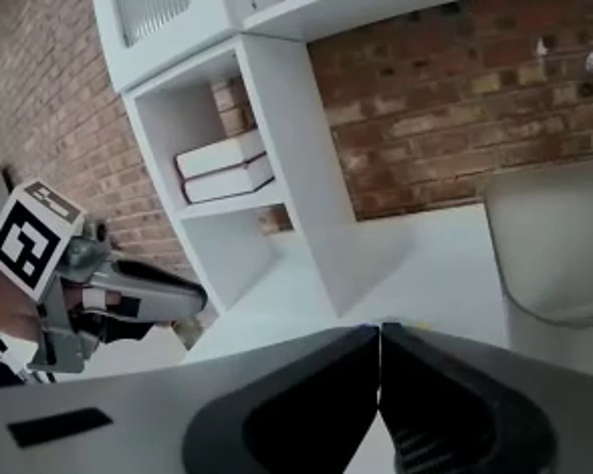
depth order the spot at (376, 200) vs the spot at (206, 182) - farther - The spot at (376, 200)
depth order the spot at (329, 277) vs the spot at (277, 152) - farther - The spot at (329, 277)
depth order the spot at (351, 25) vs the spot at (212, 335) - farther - The spot at (212, 335)
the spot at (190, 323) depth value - 145.5 centimetres
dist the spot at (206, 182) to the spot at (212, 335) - 31.7 centimetres
